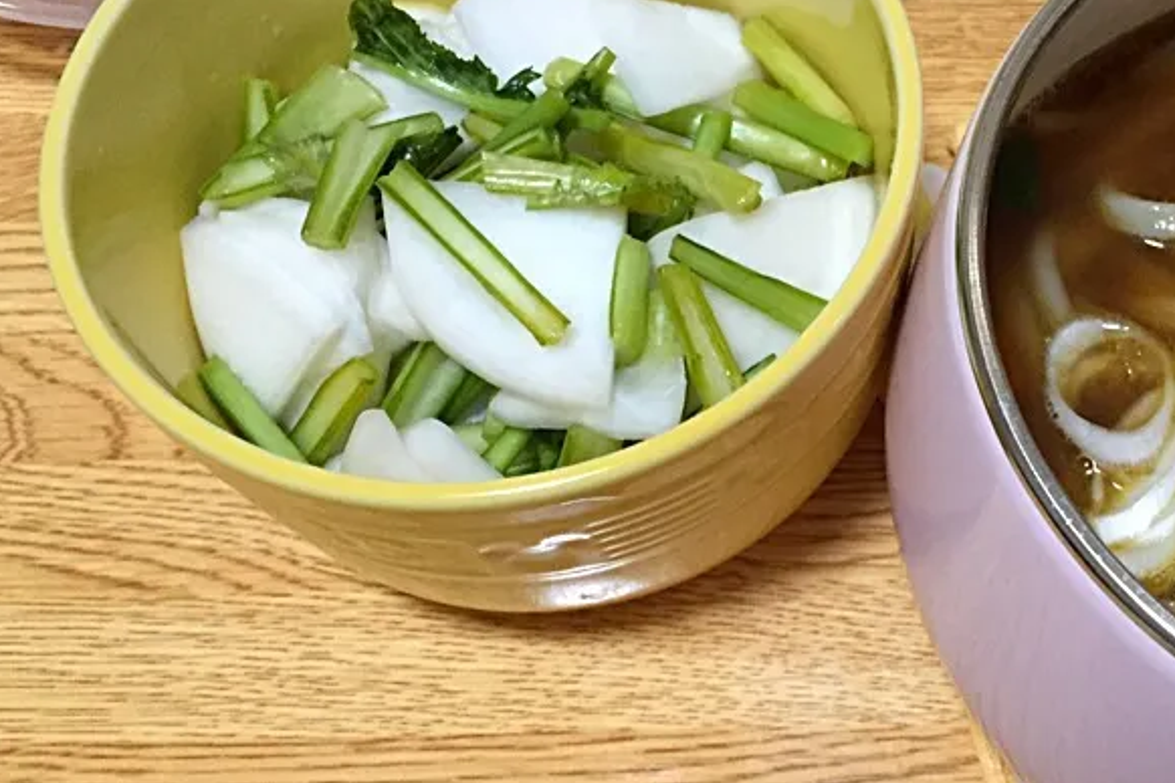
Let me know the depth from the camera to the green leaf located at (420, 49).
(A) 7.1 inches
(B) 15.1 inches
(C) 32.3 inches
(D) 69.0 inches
(B) 15.1 inches
